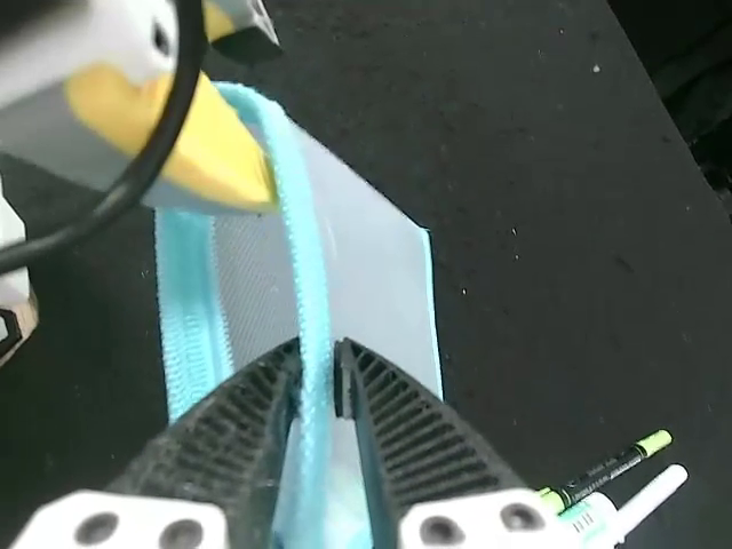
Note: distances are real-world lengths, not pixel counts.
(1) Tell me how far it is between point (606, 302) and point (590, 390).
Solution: 6.1 centimeters.
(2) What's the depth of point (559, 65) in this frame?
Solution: 38.1 centimeters.
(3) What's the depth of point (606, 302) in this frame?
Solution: 34.8 centimeters.
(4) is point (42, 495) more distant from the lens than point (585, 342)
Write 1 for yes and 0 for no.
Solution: 0
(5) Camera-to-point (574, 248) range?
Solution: 35.0 centimeters.
